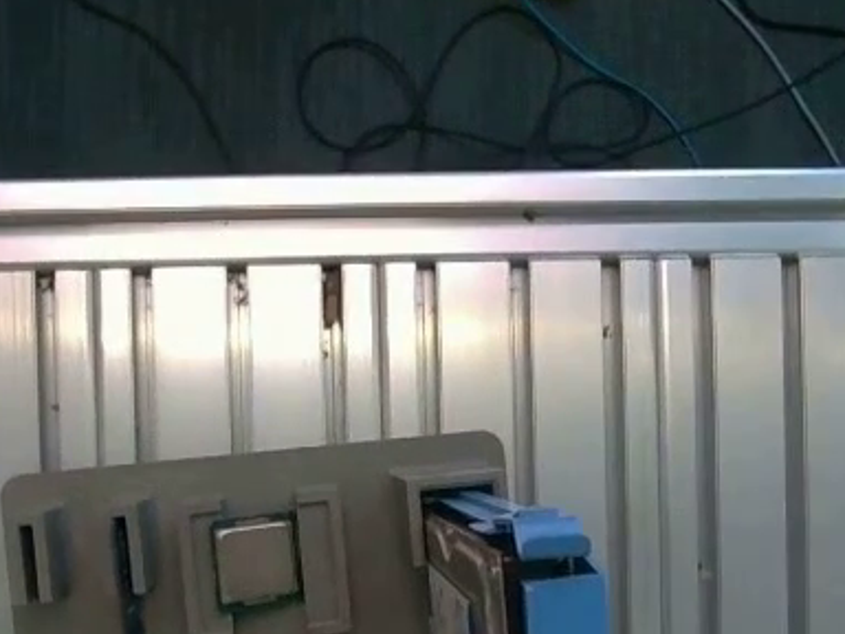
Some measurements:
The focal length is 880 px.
Prompt: Using only one horizontal arrow key, which one, right or left, walks a crosshair from the disk onto the processor chip seen at column 256, row 558?
a. left b. right
Response: a.

Prompt: A person stands opposite the camera, facing it. Is 'reach right from the disk' the right advice for getting the processor chip seen at column 256, row 558?
a. no b. yes
Response: b.

Prompt: Suppose the lens is sharp at the distance of the disk. Is the processor chip seen at column 256, row 558 blurry from being behind the focus or in front of the focus?
a. in front of the focus b. behind the focus
Response: b.

Prompt: Were both items moved onto the same ray from the camera without changing their distances, which would be the occluder, the processor chip seen at column 256, row 558 or the disk?
a. the disk b. the processor chip
Response: a.

